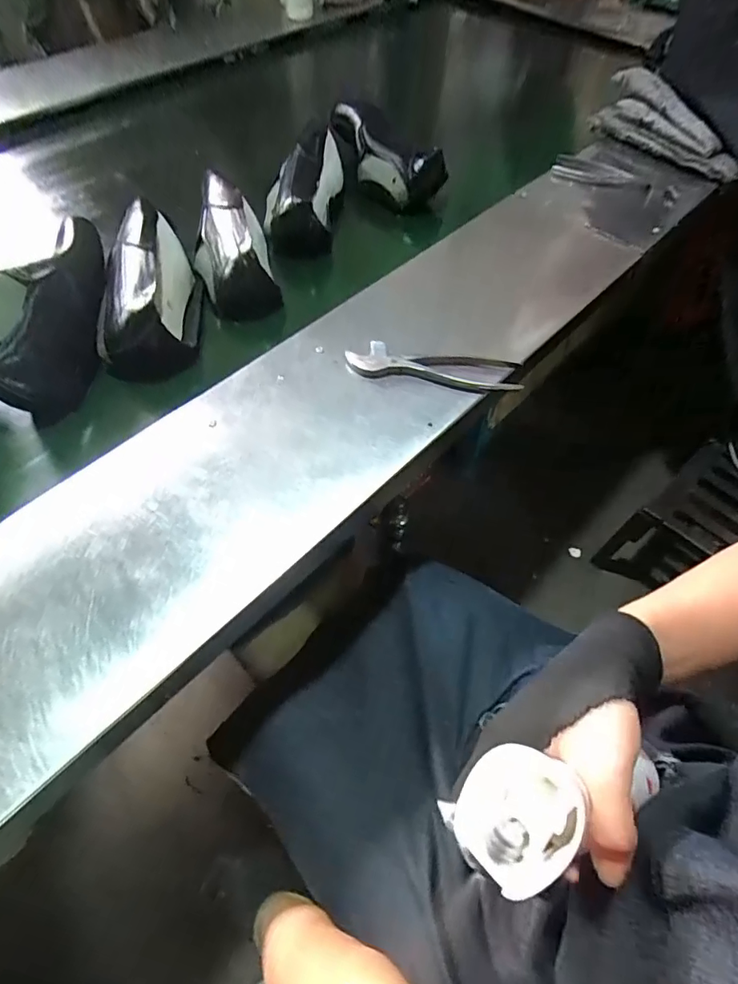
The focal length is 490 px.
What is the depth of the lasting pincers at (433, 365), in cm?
54.9
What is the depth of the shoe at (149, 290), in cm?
61.2
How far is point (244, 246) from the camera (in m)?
0.626
